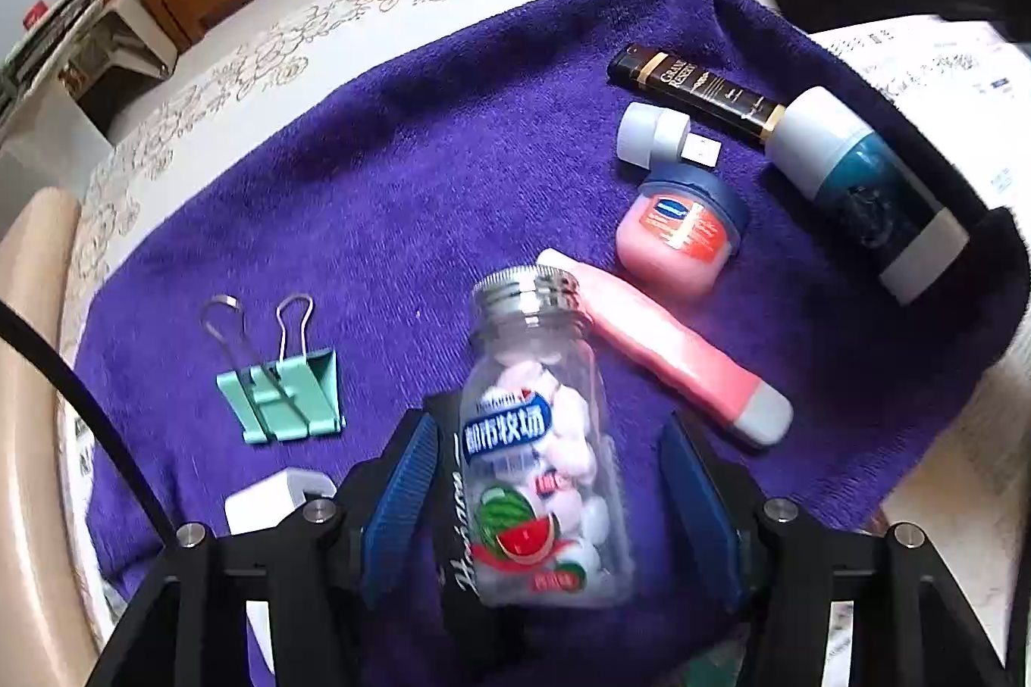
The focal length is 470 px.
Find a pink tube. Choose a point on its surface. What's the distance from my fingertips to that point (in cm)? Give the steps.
Where the fingertips would meet: pixel (548, 422), depth ~ 13.1 cm
Pink tube: pixel (634, 323), depth ~ 12.9 cm
Forward = object depth - fingertip depth = 12.9 - 13.1 = -0.2 cm
Right of the fingertips ~ 2.4 cm
Down from the fingertips ~ -2.9 cm
Straight-line distance = sqrt(forward**2 + right**2 + down**2) = sqrt((-0.2)**2 + 2.4**2 + (-2.9)**2) = 3.8 cm
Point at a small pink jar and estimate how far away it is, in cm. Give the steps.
Position in the image: (684, 223)
Opposite edges: (633, 202), (728, 257)
Size in the image = sqrt((728 - 633)**2 + (257 - 202)**2) = 110 px
True size ~ 3.3 cm
Distance from the camera = focal length * true size / size in the image = 470 * 3.3 / 110 = 14.1 cm
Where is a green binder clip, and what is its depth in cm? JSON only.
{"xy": [289, 398], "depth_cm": 13.0}
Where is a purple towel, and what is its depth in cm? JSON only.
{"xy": [470, 155], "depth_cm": 17.7}
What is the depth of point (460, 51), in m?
0.17
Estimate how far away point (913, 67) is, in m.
0.18
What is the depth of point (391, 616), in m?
0.11
